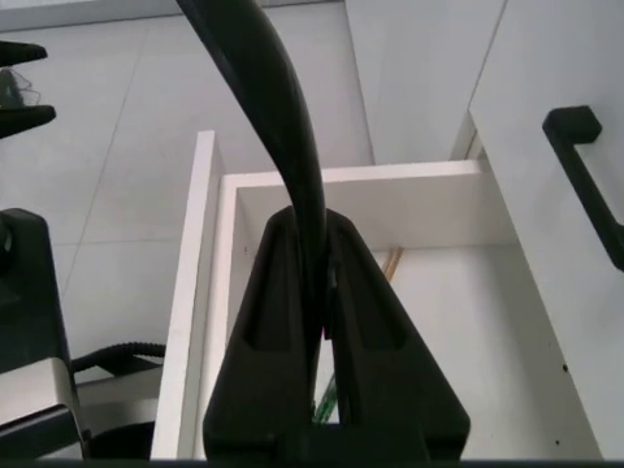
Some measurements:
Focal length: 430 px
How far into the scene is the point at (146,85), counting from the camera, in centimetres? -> 143.9
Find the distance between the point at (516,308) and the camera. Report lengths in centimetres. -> 47.5
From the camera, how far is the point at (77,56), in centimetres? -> 159.4
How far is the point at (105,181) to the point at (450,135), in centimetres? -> 107.2
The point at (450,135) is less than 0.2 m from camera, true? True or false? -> false
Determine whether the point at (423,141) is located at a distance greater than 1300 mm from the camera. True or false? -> false
